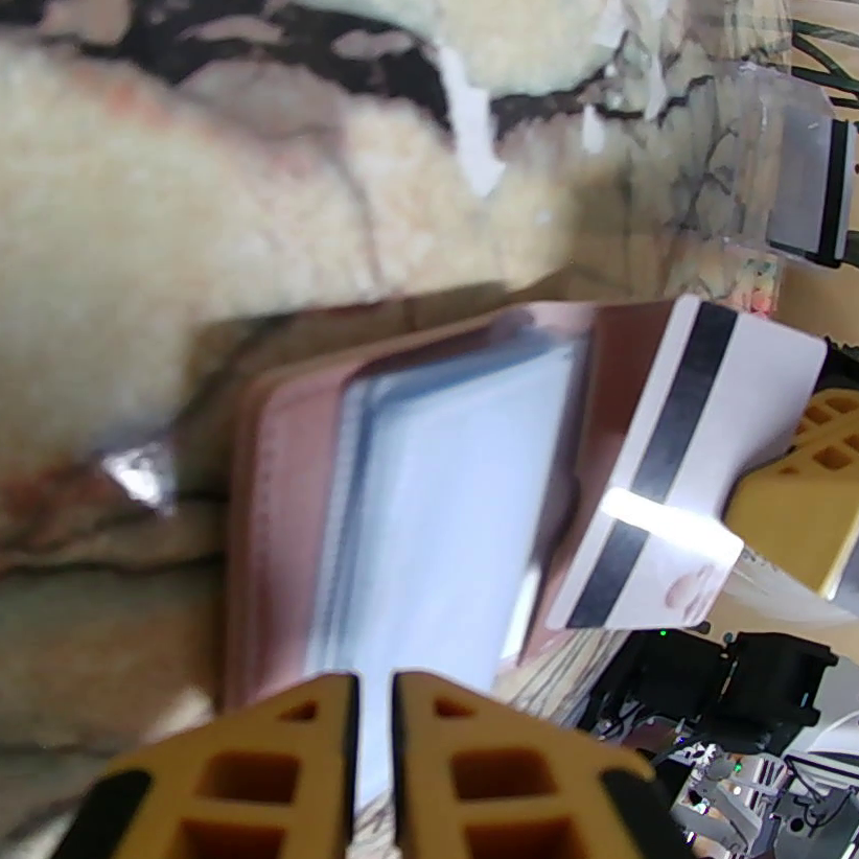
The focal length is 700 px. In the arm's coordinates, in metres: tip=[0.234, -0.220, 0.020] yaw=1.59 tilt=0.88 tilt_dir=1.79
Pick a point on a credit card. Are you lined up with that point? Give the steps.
Credit card: pixel (691, 474)
Going straight down, the gripper lands at: (302, 652)
Gap right in the picture ≈ 0.096 m
Gap up in the picture ≈ -0.001 m
Picture right, in the arm's axes = (cos(yaw), sin(yaw)) = (cos(1.59), sin(1.59)) = (-0.019, 1.000)
Picture up, in the arm's axes = (-sin(yaw), cos(yaw)) = (-1.000, -0.019)
Move = gap right * picture right + gap up * picture up = 0.096 * (-0.019, 1.000) + (-0.001) * (-1.000, -0.019) = (-0.001, 0.096) m
New position = tip + move = (0.234, -0.220) + (-0.001, 0.096) = (0.233, -0.124) m
Length of the move = sqrt((-0.001)^2 + 0.096^2) = 0.096 m
Lined up (within 0.02 m)? 0.096 >= 0.02, so no
